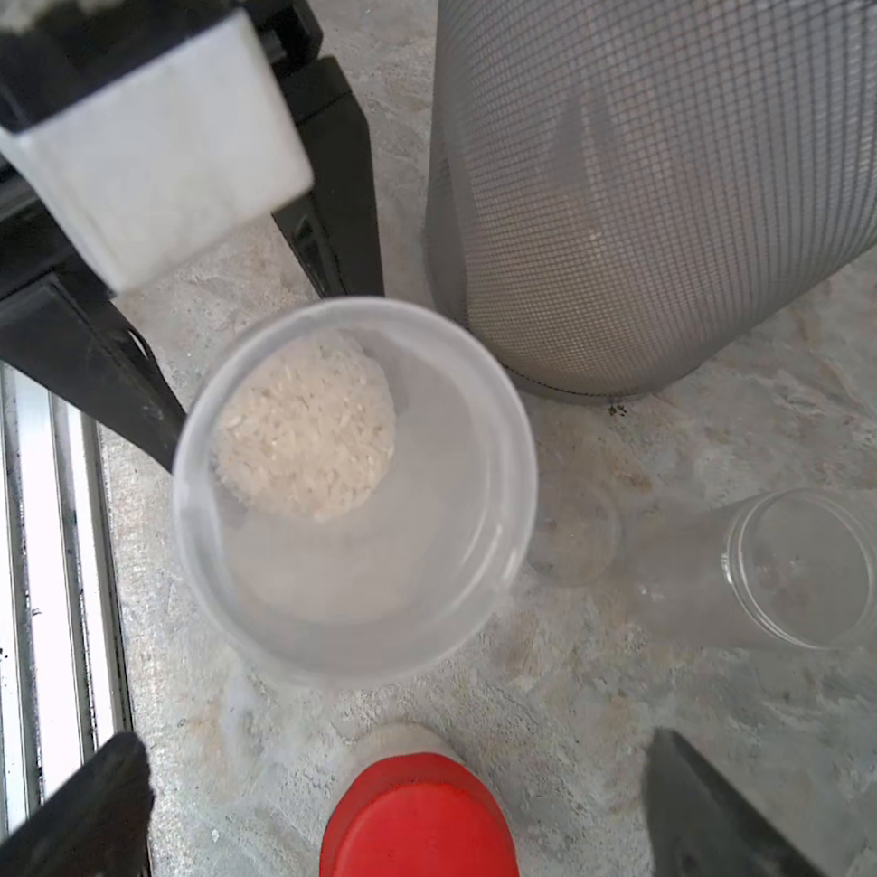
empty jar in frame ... Yes.
